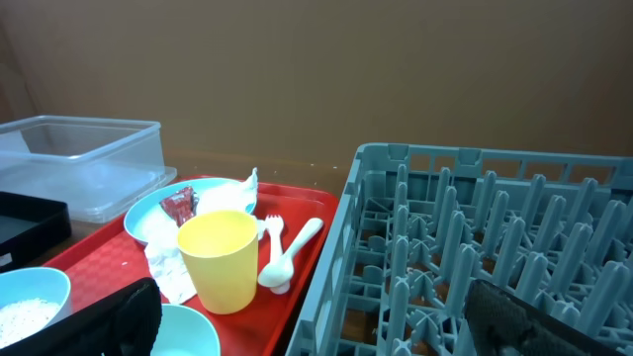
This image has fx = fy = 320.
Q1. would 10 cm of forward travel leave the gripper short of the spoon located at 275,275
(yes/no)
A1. yes

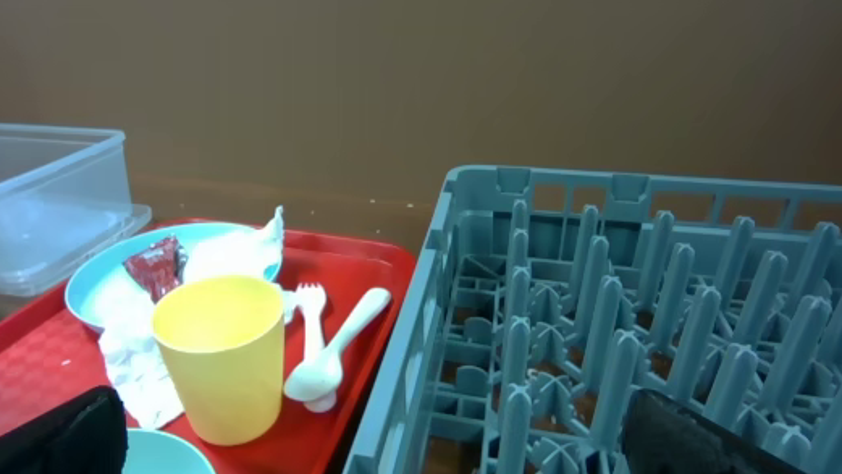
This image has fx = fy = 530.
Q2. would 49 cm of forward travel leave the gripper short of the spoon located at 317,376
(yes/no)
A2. no

